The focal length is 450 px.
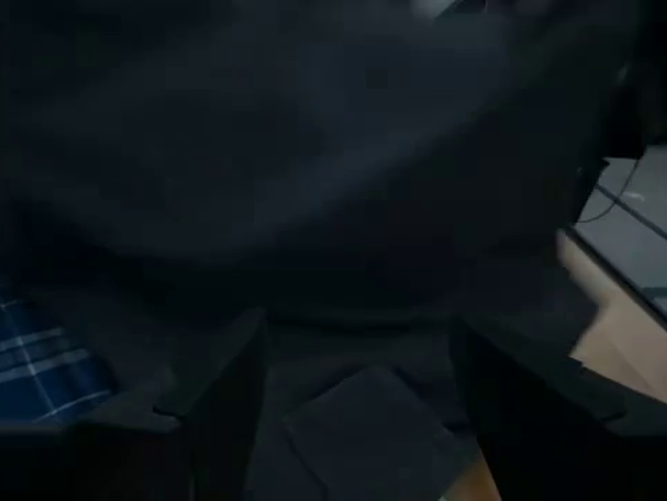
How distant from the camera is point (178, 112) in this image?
18.4 centimetres

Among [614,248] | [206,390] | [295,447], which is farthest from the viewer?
[614,248]

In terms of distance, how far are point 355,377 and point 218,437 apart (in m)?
0.131

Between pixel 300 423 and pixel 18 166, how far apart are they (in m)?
0.163

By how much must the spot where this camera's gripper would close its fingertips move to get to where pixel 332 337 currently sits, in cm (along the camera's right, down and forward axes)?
(-0.8, 1.9, 9.5)

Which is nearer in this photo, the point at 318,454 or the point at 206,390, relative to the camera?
the point at 206,390

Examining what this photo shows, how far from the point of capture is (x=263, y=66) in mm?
180

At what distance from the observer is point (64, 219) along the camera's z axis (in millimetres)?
194

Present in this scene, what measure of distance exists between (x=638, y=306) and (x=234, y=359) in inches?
15.83

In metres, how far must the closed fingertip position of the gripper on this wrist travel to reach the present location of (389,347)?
0.102

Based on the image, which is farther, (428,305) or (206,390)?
(428,305)

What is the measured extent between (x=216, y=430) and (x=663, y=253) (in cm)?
299.4

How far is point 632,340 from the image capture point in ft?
1.107

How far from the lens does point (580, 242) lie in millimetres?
456

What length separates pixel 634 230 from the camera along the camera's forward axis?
2654mm

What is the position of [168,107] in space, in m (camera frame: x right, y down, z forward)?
(-0.067, -0.058, 0.182)

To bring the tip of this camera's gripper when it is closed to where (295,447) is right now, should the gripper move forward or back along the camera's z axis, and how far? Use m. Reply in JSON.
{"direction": "forward", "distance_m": 0.065}

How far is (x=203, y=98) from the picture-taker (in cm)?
18.4

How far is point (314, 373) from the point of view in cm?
19.4

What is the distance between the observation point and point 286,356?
0.195 m

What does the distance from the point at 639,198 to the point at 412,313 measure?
3476 mm

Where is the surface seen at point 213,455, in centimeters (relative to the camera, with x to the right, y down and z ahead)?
(-1.9, 3.2, 6.9)

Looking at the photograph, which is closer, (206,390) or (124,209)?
(206,390)

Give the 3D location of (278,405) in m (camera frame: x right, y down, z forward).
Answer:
(-0.023, 0.063, 0.183)

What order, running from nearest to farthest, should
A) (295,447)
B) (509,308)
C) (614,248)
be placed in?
1. (295,447)
2. (509,308)
3. (614,248)

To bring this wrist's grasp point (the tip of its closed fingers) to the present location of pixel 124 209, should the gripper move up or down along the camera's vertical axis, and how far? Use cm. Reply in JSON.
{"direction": "up", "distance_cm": 3.8}

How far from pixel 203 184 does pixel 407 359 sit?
0.120 meters
